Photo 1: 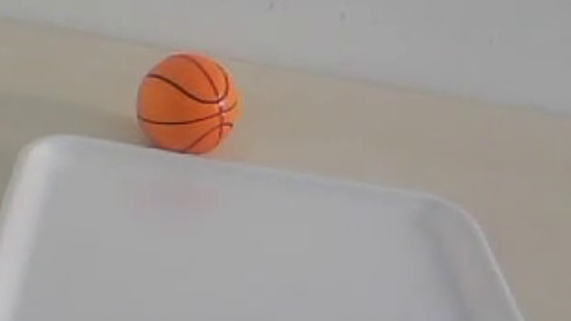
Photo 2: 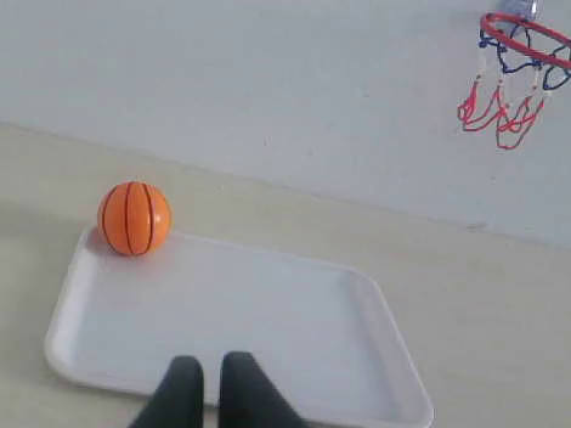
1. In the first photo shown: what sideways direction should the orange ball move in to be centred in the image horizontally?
right
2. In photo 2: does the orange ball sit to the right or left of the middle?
left
